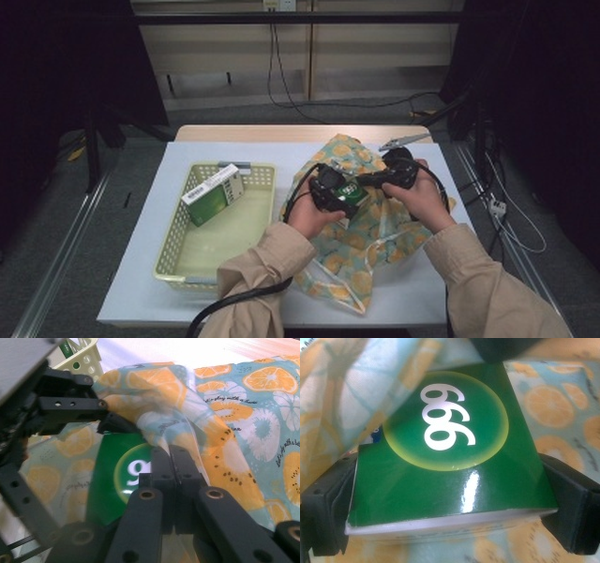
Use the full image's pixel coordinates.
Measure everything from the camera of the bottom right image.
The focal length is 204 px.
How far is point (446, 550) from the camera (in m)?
0.138
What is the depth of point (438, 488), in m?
0.065
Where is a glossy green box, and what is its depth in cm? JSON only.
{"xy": [447, 465], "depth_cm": 6.8}
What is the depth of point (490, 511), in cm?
6.3
